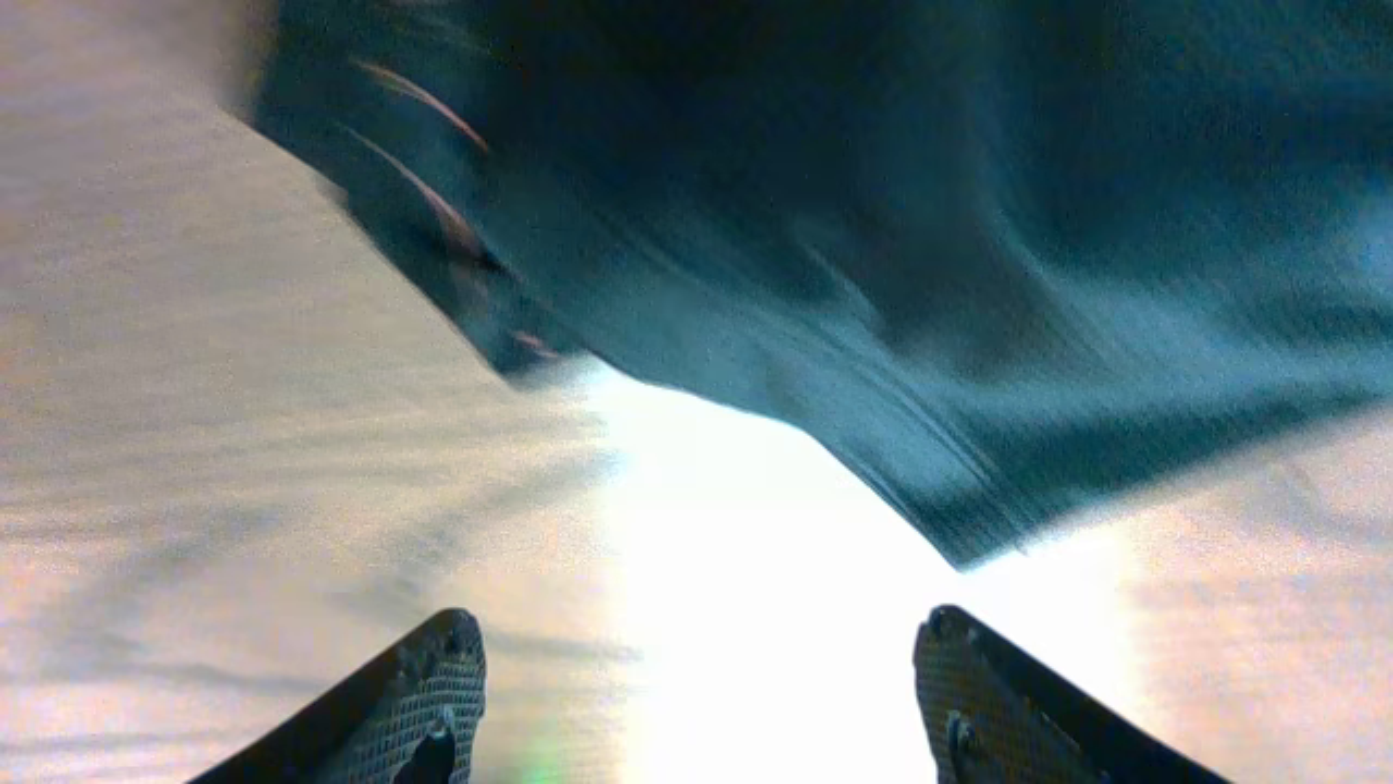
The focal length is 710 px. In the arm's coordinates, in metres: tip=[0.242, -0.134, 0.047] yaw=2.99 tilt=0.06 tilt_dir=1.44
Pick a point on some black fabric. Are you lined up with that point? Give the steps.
Black fabric: pixel (984, 231)
Where the gripper would land: (698, 408)
Gap right in the picture ≈ 0.050 m
Gap up in the picture ≈ 0.040 m
Picture right, in the arm's axes = (cos(yaw), sin(yaw)) = (cos(2.99), sin(2.99)) = (-0.989, 0.151)
Picture up, in the arm's axes = (-sin(yaw), cos(yaw)) = (-0.151, -0.989)
Move = gap right × picture right + gap up × picture up = 0.050 × (-0.989, 0.151) + 0.040 × (-0.151, -0.989) = (-0.055, -0.032) m
Target = tip + move = (0.242, -0.134) + (-0.055, -0.032) = (0.187, -0.166) m
Distance to move = √((-0.055)² + (-0.032)²) = 0.064 m
Lined up (within 0.02 m)? 0.064 ≥ 0.02, so no
